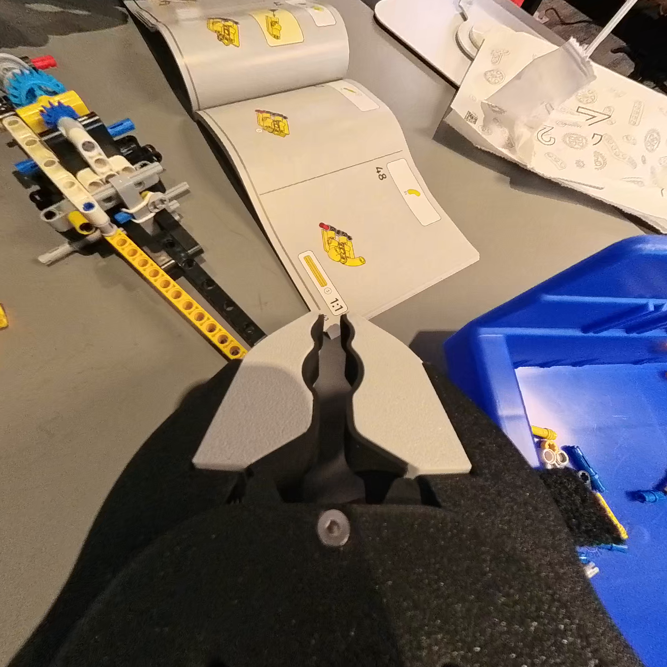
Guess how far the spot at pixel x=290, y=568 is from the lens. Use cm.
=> around 4.5 cm
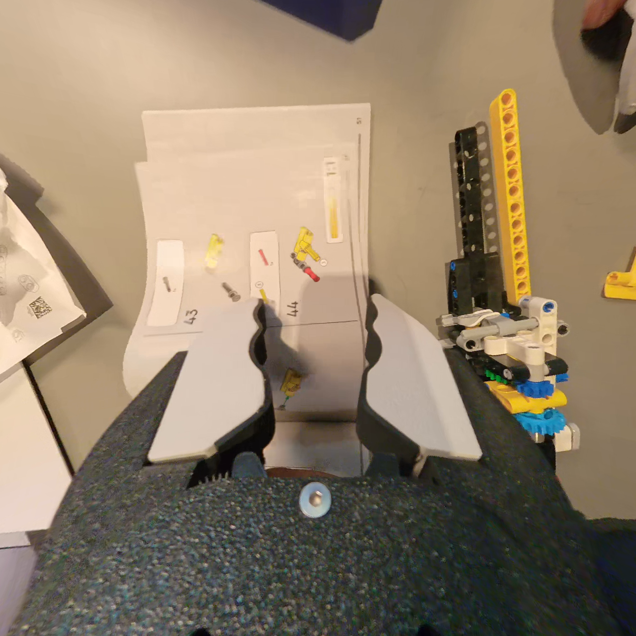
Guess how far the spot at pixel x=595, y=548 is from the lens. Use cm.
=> around 19.9 cm
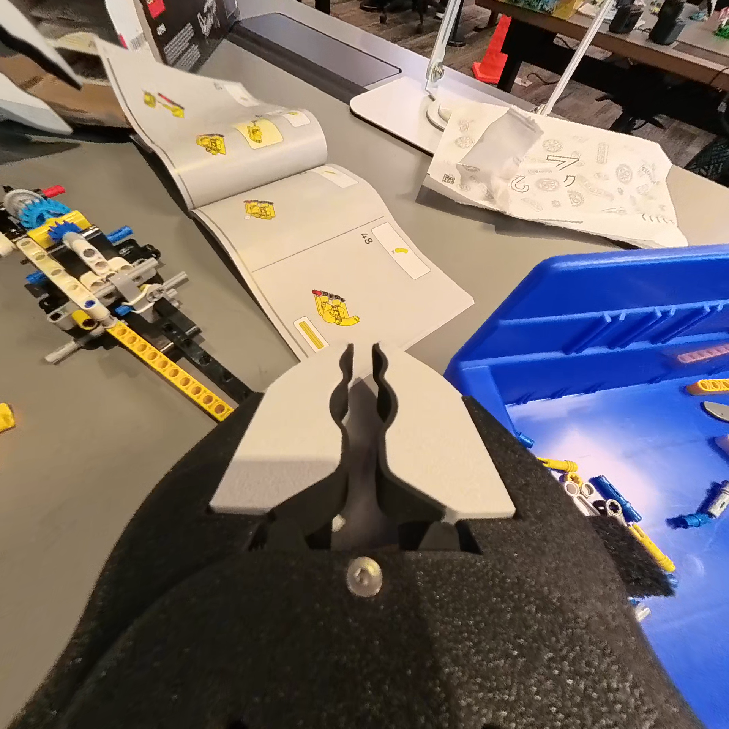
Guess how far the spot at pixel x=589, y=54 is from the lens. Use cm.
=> around 113.3 cm
